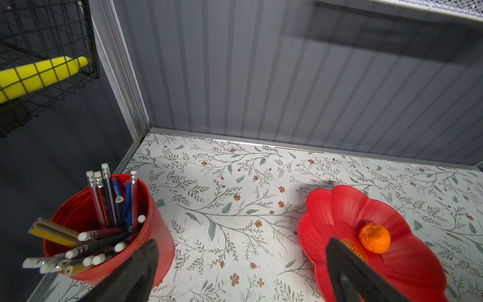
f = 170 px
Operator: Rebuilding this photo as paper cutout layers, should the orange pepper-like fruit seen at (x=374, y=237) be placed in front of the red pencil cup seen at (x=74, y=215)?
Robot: No
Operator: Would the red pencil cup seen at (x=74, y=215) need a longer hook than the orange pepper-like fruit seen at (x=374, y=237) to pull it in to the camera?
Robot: No
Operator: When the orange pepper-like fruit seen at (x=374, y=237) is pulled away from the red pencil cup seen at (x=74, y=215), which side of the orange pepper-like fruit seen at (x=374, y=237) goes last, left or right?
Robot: Left
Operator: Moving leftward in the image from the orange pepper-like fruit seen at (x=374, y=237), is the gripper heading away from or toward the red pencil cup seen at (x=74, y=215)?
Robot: Toward
